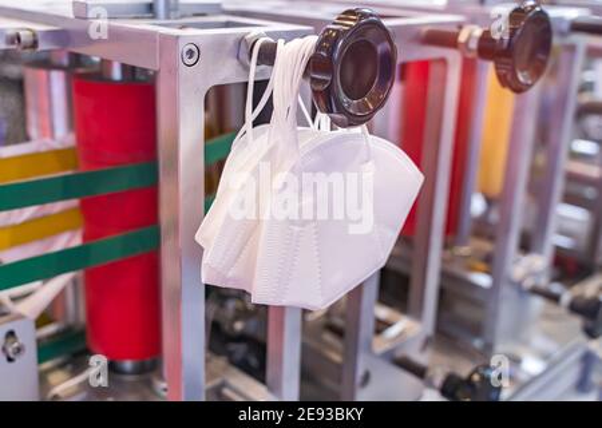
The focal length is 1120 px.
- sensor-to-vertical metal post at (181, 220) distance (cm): 70.9
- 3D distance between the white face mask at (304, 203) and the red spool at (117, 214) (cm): 19.3
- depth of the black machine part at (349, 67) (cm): 67.7
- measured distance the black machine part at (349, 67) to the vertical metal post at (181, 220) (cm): 14.4
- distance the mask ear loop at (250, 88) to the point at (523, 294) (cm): 51.6
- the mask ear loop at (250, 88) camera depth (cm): 68.9
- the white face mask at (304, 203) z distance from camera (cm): 68.2
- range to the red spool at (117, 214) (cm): 81.7
